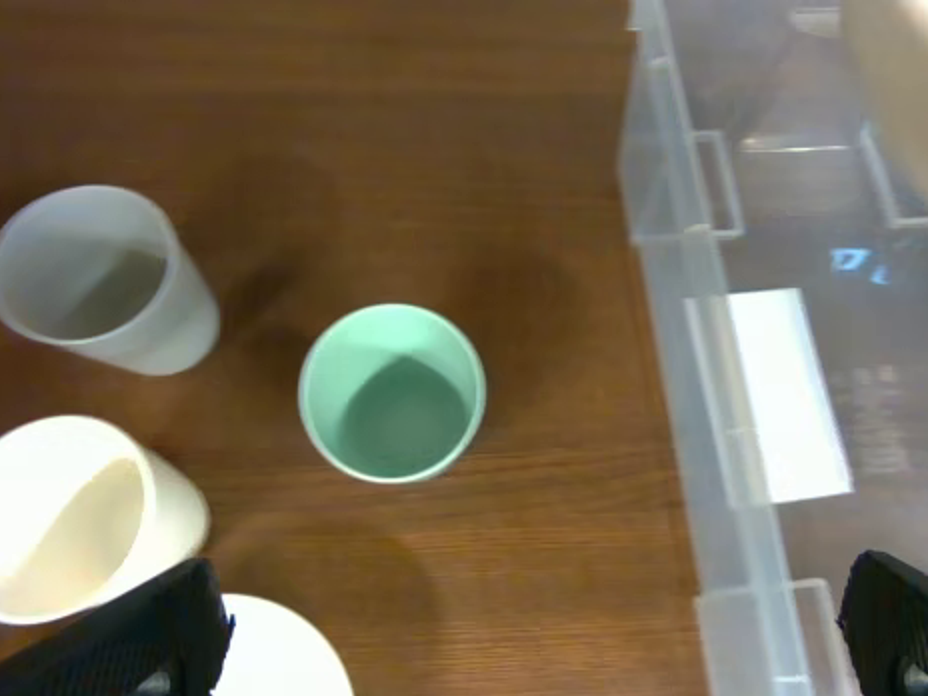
To line the gripper up with the green cup, it needs to move 8 cm left.
The distance between the lens and the green cup is 34 cm.
